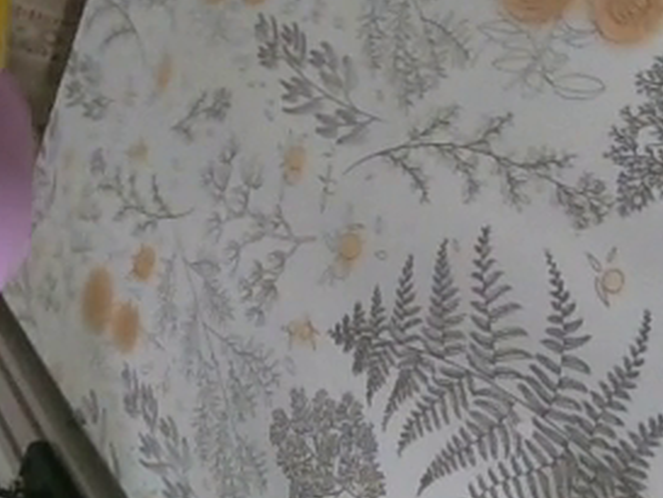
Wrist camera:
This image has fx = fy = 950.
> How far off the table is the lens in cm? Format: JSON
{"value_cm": 26.9}
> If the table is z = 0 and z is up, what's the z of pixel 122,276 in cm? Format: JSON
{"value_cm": 0.0}
